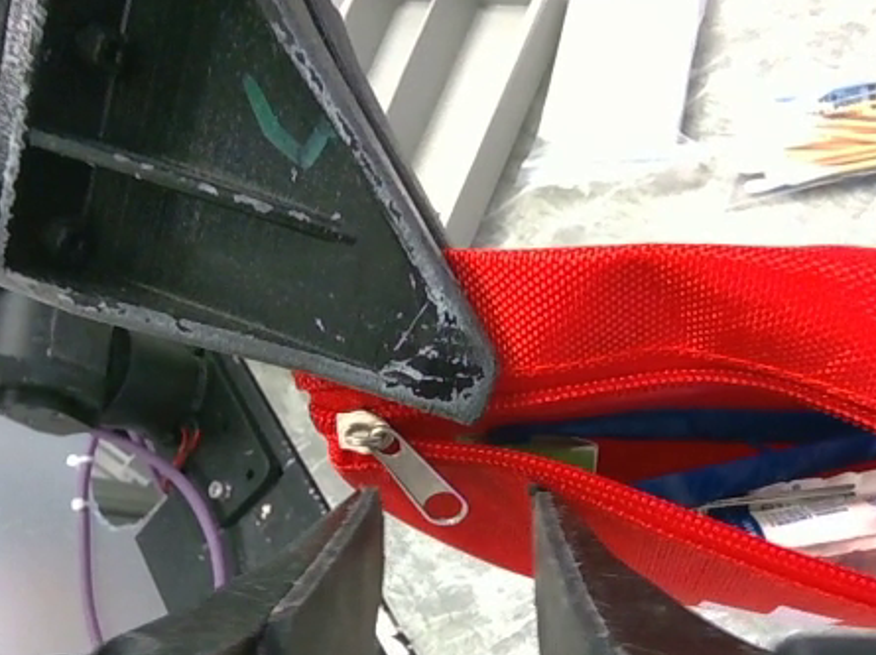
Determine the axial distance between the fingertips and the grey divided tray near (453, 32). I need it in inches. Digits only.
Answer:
14.7
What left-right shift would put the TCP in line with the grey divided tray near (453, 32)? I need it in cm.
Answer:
1.5 left
